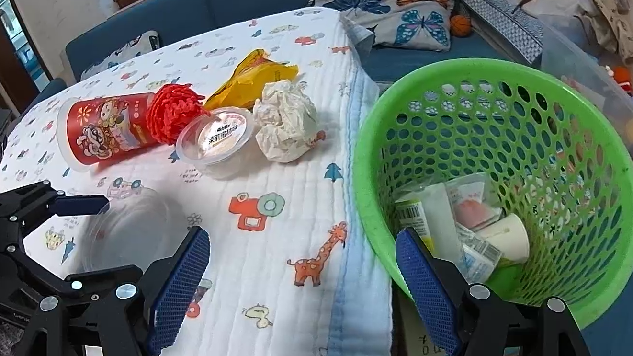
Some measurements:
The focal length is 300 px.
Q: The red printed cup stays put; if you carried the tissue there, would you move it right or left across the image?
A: left
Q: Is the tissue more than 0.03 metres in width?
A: yes
